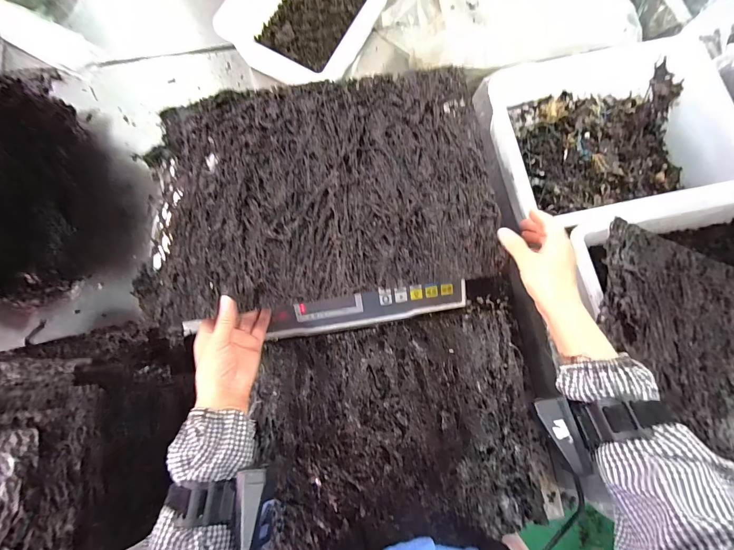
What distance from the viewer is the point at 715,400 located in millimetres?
430

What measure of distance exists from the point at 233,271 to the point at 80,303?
19.26 inches

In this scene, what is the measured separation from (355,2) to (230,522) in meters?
1.007

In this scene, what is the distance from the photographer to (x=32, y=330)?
0.670 m

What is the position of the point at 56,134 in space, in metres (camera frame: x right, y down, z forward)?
(-0.605, -0.275, 0.660)

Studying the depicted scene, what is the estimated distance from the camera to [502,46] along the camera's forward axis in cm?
74.1

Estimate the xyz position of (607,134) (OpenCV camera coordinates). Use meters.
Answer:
(0.425, -0.248, 0.598)

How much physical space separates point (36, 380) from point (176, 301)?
0.183m

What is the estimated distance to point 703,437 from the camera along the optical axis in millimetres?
418

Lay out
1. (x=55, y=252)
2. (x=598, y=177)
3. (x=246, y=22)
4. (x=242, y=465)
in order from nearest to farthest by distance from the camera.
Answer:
(x=242, y=465), (x=598, y=177), (x=55, y=252), (x=246, y=22)

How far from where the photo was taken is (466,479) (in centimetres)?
47.8

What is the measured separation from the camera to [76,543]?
33.1 centimetres

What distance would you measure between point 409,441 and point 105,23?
128.1cm

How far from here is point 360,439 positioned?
1.569 feet

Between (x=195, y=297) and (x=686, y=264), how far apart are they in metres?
0.687

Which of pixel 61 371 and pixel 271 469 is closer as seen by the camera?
pixel 61 371

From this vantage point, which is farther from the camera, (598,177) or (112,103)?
(112,103)

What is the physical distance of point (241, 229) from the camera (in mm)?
434

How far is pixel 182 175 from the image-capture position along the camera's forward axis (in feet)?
1.508

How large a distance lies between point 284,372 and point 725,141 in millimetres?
782

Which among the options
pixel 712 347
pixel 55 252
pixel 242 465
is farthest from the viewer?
pixel 55 252

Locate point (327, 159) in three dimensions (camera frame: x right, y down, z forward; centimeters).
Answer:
(-5.4, -15.6, 45.7)
